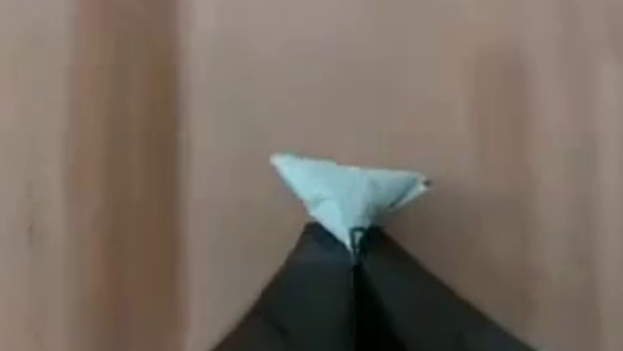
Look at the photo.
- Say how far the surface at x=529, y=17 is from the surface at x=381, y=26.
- About 2.9 centimetres.
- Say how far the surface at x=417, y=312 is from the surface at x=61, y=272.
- About 7.2 centimetres.
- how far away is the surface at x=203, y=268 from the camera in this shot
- About 12.4 centimetres.
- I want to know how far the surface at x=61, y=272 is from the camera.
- About 12.1 centimetres.
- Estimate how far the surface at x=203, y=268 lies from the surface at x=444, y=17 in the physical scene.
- About 6.5 centimetres.
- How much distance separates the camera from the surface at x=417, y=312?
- About 7.7 centimetres.
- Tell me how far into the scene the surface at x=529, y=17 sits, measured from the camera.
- About 13.1 centimetres.
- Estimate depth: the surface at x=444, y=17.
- About 12.9 centimetres.
